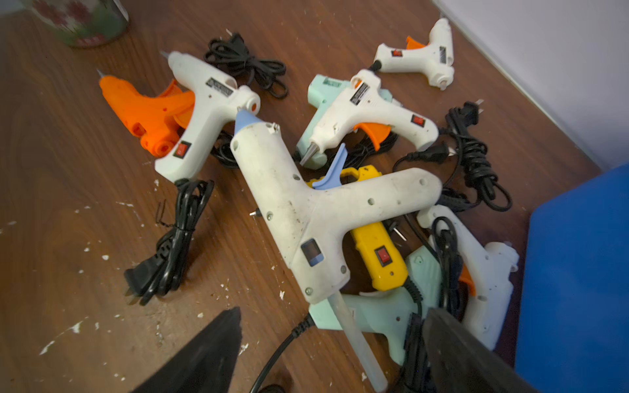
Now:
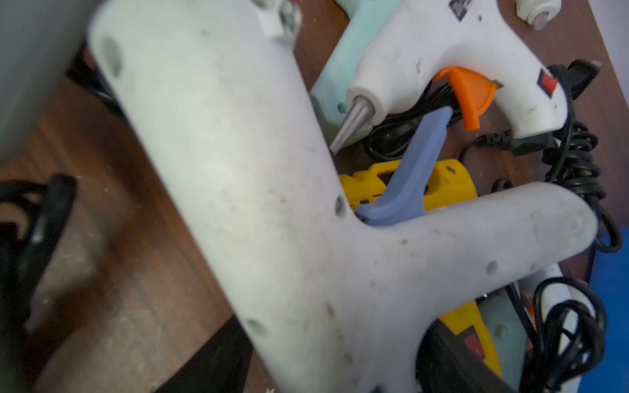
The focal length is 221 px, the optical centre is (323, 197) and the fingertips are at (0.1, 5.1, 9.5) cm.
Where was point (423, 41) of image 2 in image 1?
[336, 117]
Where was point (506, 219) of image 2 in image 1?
[378, 181]
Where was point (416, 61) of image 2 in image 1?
[333, 125]
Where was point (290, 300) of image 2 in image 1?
[278, 200]
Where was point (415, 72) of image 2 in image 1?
[333, 129]
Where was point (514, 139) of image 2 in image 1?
[421, 152]
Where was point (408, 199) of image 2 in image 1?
[329, 178]
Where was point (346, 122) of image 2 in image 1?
[306, 153]
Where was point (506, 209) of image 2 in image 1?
[379, 178]
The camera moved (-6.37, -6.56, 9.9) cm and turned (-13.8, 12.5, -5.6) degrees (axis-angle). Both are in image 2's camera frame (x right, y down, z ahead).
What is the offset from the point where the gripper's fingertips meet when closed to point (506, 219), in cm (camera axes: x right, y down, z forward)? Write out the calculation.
In image 1: (378, 181)
Lens distortion: small
Without the rotation = (378, 181) rotated by (13.8, -12.5, 5.6) degrees = (334, 130)
Parallax in x = 334 - 506 = -172 px
Pixels from centre = 334 - 323 = 11 px
Depth = (focal length * move right - pixels from centre * move ahead) / parallax = (221 * (-6.37) - 11 * 9.9) / (-172) = (-1407.77 - 108.9) / (-172) = -1516.67 / (-172) = 8.8 cm
Right of the camera = (x - centre x) * depth / focal length = (506 - 323) * 8.8 / 221 = 7.3 cm
Down from the camera = (y - centre y) * depth / focal length = (219 - 197) * 8.8 / 221 = 0.9 cm
From the fingertips = (right, down, depth) - fingertips = (7.3, 0.9, 8.8) - (0.1, 5.1, 9.5) = (7.2, -4.2, -0.7) cm
Is that point where the fingertips would close? no
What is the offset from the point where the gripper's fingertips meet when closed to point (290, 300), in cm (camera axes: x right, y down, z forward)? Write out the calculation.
In image 1: (278, 200)
Lens distortion: small
Without the rotation = (278, 200) rotated by (13.8, -12.5, 5.6) degrees = (225, 136)
Parallax in y = 136 - 300 = -164 px
Pixels from centre = 136 - 197 = -61 px
Depth = (focal length * move down - pixels from centre * move ahead) / parallax = (221 * (-6.56) - (-61) * 9.9) / (-164) = (-1449.76 - (-603.9)) / (-164) = -845.86 / (-164) = 5.2 cm
Right of the camera = (x - centre x) * depth / focal length = (290 - 323) * 5.2 / 221 = -0.8 cm
Down from the camera = (y - centre y) * depth / focal length = (300 - 197) * 5.2 / 221 = 2.4 cm
From the fingertips = (right, down, depth) - fingertips = (-0.8, 2.4, 5.2) - (0.1, 5.1, 9.5) = (-0.9, -2.7, -4.3) cm
Is that point where the fingertips would close? no
